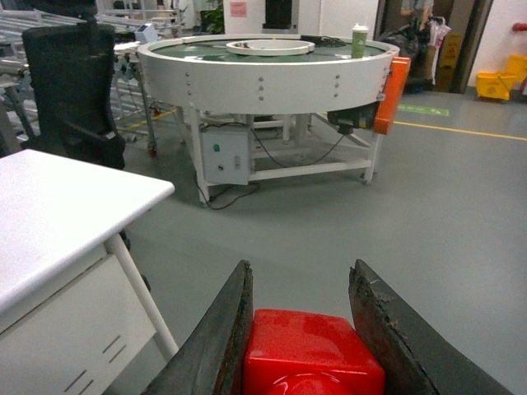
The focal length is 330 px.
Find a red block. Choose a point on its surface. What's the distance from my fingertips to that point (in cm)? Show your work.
Where the fingertips would meet: pixel (297, 280), depth ≈ 10.1 cm
Red block: pixel (313, 353), depth ≈ 7.5 cm
Forward = object depth − fingertip depth = 7.5 − 10.1 = -2.6 cm
Right of the fingertips ≈ 0.1 cm
Down from the fingertips ≈ 1.1 cm
Straight-line distance = √(forward² + right² + down²) = √((-2.6)² + 0.1² + 1.1²) = 2.8 cm
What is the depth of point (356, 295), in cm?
9.1
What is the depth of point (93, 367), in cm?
72.7
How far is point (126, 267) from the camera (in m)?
0.791
